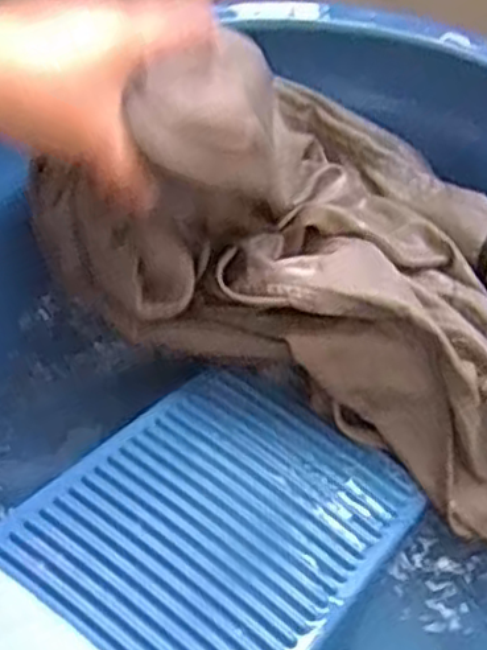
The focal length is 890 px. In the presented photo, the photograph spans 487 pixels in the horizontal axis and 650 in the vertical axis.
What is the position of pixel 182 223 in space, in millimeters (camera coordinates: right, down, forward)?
(-32, -52, 473)

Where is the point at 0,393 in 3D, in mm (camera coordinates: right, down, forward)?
(-144, 41, 531)

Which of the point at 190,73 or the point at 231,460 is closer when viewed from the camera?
the point at 190,73

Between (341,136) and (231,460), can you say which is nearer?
(231,460)

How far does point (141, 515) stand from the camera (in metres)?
0.45

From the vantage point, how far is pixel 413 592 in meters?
0.48

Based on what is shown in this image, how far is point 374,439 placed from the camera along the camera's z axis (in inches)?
20.33

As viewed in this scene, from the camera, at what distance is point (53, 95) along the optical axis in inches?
14.80

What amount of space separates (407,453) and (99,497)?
17.8 cm

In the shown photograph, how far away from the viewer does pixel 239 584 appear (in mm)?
433

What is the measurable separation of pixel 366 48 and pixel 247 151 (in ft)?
0.54

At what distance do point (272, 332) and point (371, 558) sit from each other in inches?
5.26

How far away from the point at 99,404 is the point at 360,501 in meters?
0.17

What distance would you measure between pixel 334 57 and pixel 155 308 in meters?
0.20

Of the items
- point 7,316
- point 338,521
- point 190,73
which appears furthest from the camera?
point 7,316

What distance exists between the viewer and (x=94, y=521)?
43.6 centimetres

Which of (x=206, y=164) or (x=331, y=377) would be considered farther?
(x=331, y=377)

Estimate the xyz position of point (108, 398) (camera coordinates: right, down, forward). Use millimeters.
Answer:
(-83, 46, 549)

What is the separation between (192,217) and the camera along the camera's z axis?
1.563 ft

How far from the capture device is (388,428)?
508 millimetres

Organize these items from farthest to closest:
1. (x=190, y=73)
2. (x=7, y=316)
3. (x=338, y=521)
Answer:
(x=7, y=316), (x=338, y=521), (x=190, y=73)

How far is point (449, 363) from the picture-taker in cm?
48.2

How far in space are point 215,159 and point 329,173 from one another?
0.464 ft
